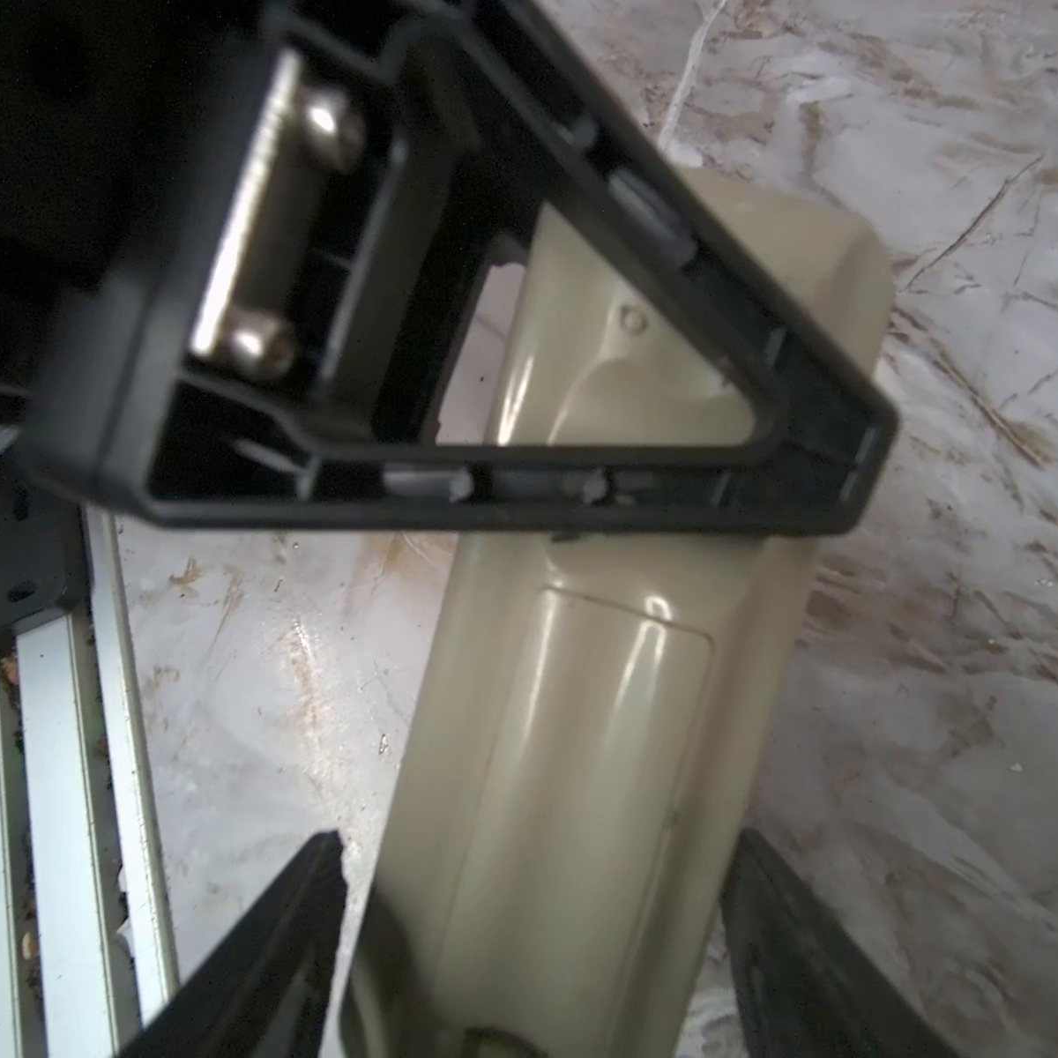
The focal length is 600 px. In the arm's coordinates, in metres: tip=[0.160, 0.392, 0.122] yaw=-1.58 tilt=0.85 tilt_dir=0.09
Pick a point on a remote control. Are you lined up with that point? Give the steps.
Remote control: pixel (581, 733)
Spot straight below the gripper: (527, 862)
Error right in the image: about 0.010 m
Error up in the image: about 0.016 m
Image right, in the arm's axes = (cos(yaw), sin(yaw)) = (cos(-1.58), sin(-1.58)) = (-0.009, -1.000)
Image up, in the arm's axes = (-sin(yaw), cos(yaw)) = (1.000, -0.009)
Move = error right * image right + error up * image up = 0.010 * (-0.009, -1.000) + 0.016 * (1.000, -0.009) = (0.016, -0.010) m
New position = tip + move = (0.160, 0.392) + (0.016, -0.010) = (0.176, 0.382) m
Distance to move = sqrt(0.016^2 + (-0.010)^2) = 0.019 m
Lined up (within 0.02 m)? 0.019 < 0.02, so yes
